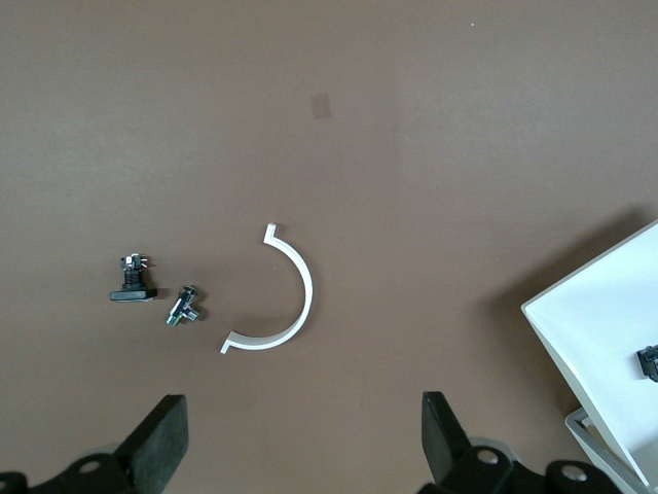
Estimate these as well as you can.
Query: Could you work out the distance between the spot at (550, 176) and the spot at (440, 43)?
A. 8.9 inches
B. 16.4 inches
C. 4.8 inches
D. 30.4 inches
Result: A. 8.9 inches
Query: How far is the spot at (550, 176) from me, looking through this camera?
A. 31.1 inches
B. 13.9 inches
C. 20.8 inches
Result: C. 20.8 inches
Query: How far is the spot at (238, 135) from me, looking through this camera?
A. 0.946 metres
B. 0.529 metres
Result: B. 0.529 metres
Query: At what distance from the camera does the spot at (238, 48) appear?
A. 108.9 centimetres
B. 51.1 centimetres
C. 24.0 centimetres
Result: B. 51.1 centimetres
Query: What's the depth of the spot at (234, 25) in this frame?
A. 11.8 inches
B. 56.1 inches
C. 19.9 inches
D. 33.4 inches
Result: C. 19.9 inches
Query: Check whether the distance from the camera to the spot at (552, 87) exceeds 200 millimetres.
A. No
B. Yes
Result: B. Yes
